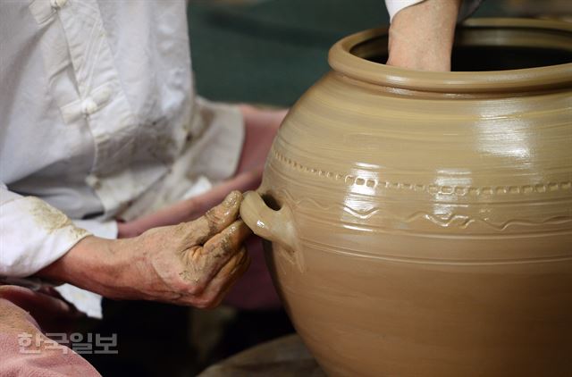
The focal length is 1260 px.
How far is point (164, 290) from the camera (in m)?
1.201
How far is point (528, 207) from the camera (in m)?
1.051
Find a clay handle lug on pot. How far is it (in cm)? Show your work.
Position in the image: (269, 221)
Opposite edges: (242, 200), (297, 247)
Apparent size = sqrt((297 - 242)^2 + (247 - 200)^2) = 72 px
Actual size: about 6.5 cm
Distance from the camera = focal length * actual size / apparent size = 1260 * 6.5 / 72 = 113.8 cm
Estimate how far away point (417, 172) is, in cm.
106.6
